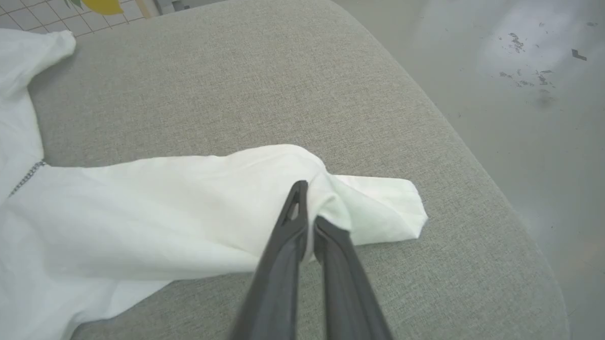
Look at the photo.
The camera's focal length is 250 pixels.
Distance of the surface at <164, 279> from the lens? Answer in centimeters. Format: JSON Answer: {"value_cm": 18.1}
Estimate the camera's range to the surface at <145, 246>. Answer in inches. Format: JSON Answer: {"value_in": 6.5}
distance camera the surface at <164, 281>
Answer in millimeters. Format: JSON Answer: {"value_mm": 182}
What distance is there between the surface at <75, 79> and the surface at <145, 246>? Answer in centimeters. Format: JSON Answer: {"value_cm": 22.7}
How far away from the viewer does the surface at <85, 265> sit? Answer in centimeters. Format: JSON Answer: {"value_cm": 17.3}
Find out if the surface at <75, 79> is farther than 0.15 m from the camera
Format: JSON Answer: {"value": true}
